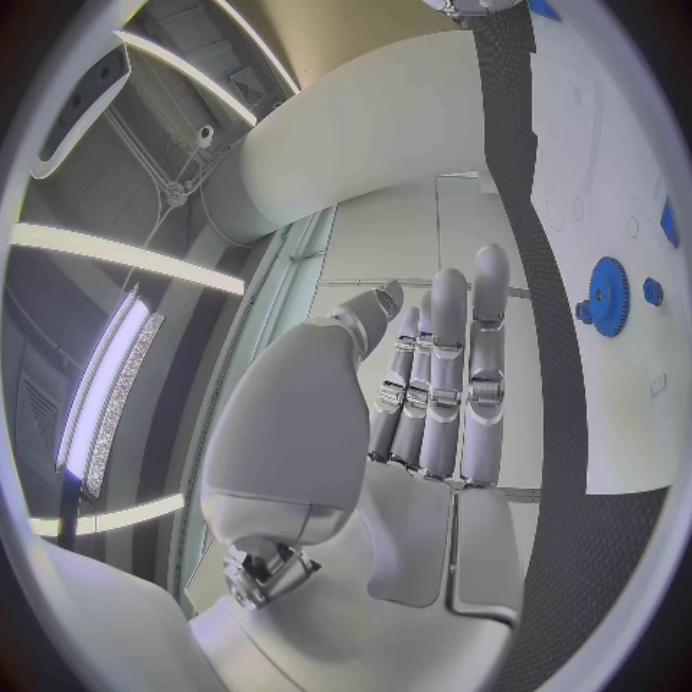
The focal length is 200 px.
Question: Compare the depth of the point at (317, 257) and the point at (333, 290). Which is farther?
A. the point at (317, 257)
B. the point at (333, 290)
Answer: A.

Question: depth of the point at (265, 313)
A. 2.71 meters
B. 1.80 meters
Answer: B.

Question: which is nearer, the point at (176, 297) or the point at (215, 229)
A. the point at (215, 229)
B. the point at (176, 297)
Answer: B.

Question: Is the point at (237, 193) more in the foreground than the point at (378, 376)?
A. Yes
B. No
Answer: B.

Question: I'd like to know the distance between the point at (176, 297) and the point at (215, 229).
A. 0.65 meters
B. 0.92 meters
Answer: A.

